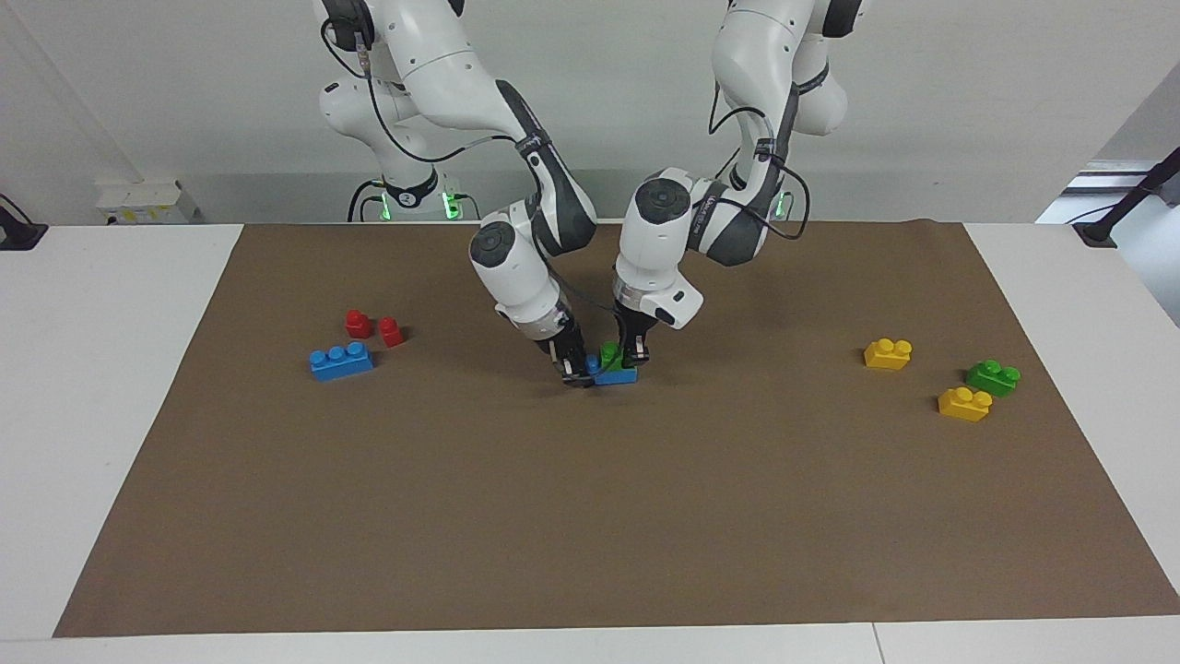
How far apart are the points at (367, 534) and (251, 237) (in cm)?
72.4
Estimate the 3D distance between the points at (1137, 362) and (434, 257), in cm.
137.4
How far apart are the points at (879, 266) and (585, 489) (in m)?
0.774
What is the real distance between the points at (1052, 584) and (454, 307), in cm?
106.8
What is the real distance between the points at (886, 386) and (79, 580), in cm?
129.6
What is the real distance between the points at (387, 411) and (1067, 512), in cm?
111.5
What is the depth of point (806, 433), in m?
0.955
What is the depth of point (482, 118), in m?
0.779
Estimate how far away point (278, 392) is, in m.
0.987
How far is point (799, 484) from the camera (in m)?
0.906
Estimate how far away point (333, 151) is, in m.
1.810
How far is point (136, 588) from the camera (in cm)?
79.5
